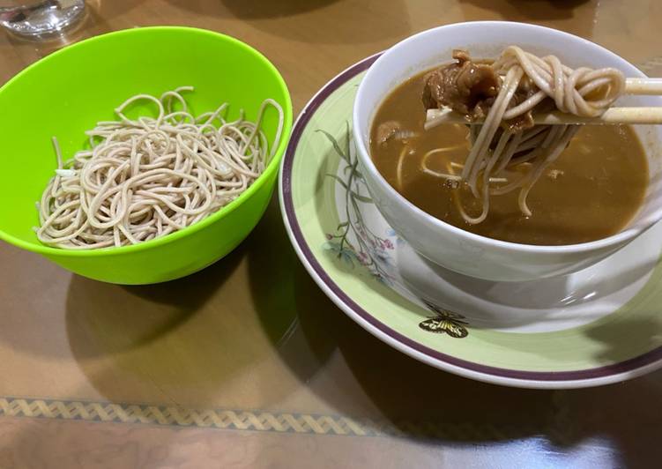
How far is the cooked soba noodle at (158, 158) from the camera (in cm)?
33.1
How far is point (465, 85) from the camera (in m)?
0.228
